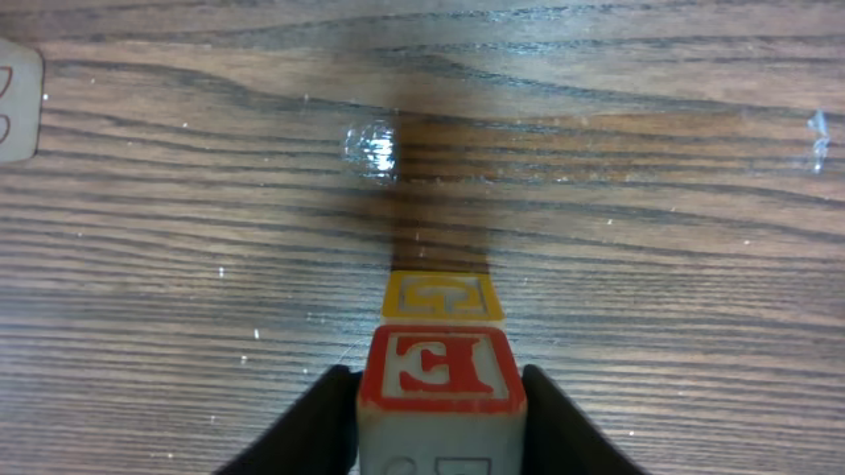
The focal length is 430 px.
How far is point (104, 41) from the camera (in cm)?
11.1
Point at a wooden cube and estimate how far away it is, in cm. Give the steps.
Location: (441, 395)
Edge pixels: (358, 399), (524, 399)
Span in the image = 524 - 358 = 166 px
True span ≈ 3.0 cm
Depth = focal length × true span / span in the image = 430 × 3.0 / 166 = 7.8 cm
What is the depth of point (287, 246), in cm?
12.7
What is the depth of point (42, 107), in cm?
11.6
